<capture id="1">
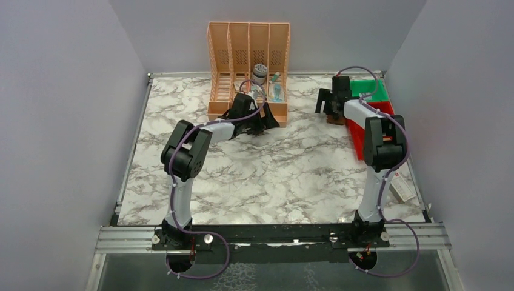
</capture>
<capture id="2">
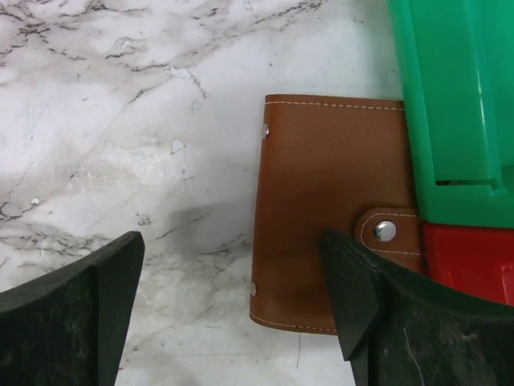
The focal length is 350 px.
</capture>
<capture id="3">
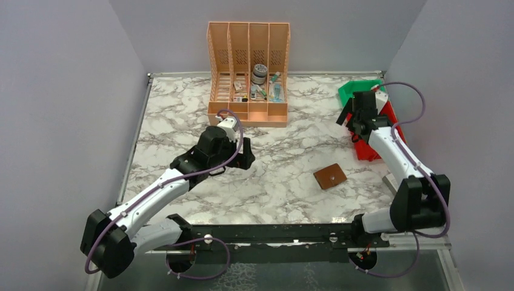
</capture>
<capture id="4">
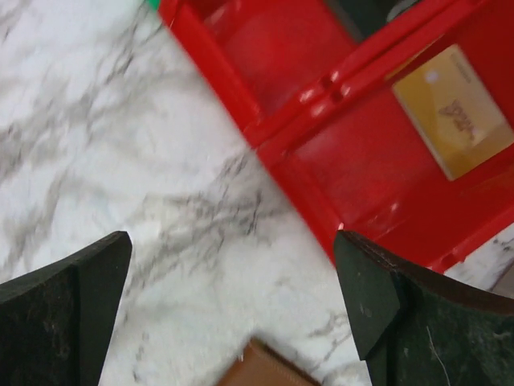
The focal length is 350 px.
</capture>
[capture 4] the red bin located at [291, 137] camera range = 0.225m
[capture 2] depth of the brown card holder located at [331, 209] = 0.149m
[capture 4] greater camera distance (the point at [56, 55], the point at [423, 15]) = The point at [56, 55]
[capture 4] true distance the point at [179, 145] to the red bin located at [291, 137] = 0.102m
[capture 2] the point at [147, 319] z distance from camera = 0.179m
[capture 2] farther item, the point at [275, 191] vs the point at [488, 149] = The point at [275, 191]
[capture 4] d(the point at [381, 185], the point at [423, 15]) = 0.123m
